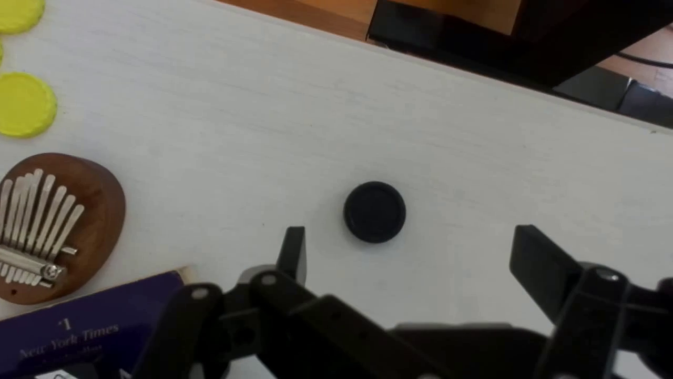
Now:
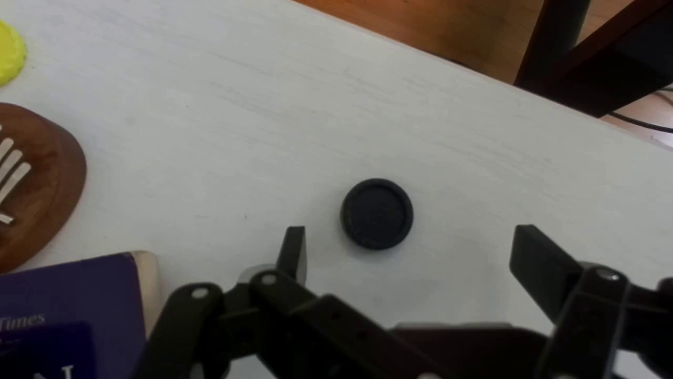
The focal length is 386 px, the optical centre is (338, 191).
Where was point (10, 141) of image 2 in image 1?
[64, 188]
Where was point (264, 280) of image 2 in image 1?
on the gripper
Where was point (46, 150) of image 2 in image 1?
[92, 190]
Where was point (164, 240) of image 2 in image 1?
[198, 251]
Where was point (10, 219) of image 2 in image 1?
[75, 250]
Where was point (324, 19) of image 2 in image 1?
[313, 37]
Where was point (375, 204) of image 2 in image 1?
[372, 204]
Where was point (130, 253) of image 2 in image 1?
[176, 271]
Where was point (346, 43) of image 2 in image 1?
[334, 58]
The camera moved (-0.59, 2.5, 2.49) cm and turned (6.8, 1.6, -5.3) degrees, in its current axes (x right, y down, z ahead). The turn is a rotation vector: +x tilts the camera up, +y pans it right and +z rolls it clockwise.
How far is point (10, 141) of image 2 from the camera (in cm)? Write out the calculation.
Same point in image 1: (64, 188)
Lens distortion: small
Corrected for the turn = (64, 188) rotated by (-6.8, -1.6, 5.3) degrees = (46, 208)
Shift in y = 208 - 141 = 67 px
Pixels from centre = 208 - 191 = 17 px
Depth = (focal length * move down - pixels from centre * move ahead) / shift = (386 * 2.5 - 17 * 2.49) / 67 = (965 - 42.33) / 67 = 922.67 / 67 = 13.8 cm
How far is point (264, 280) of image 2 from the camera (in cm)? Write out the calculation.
Same point in image 1: it moves with the camera, so can't triangulate
Estimated depth ≈ 11.2 cm
